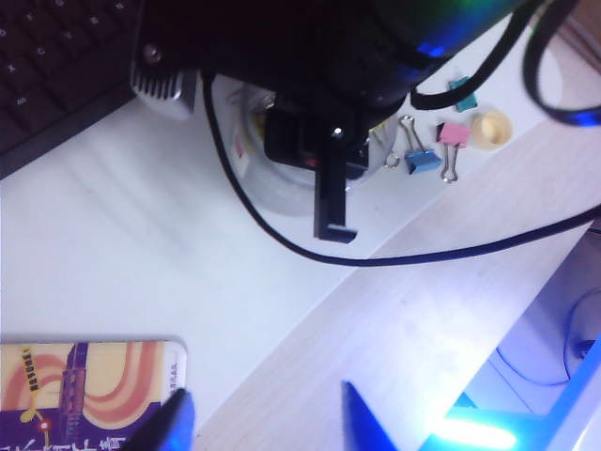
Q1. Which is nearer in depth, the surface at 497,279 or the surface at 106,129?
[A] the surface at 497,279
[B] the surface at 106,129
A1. B

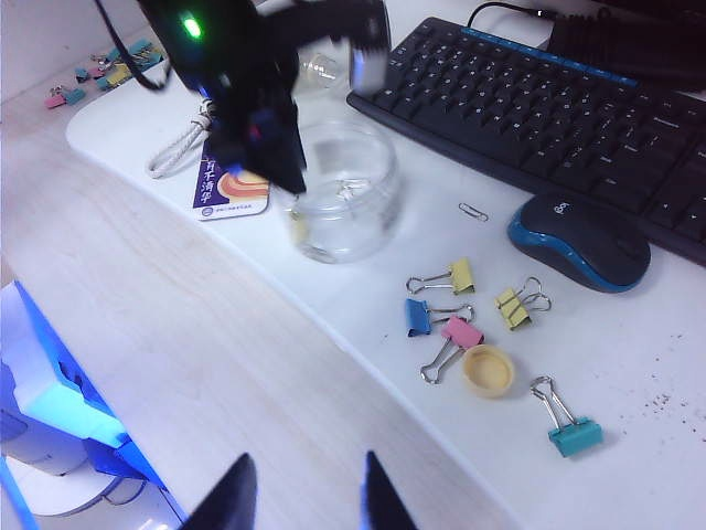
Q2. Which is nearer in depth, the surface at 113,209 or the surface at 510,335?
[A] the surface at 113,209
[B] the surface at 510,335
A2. B

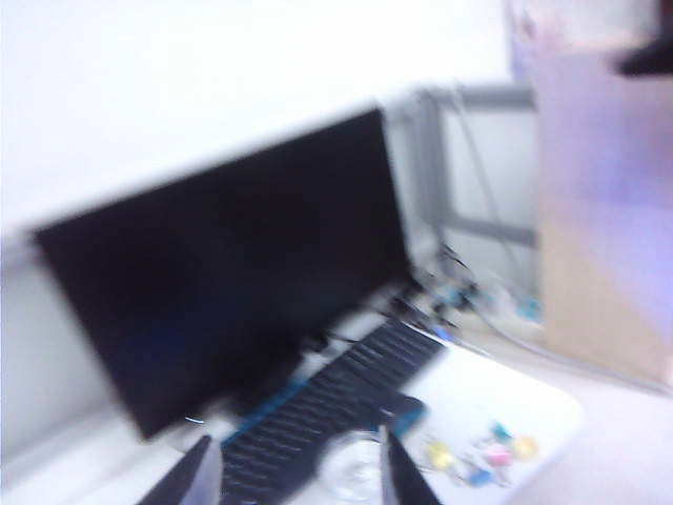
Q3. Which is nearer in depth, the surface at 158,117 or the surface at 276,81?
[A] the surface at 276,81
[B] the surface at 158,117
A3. B

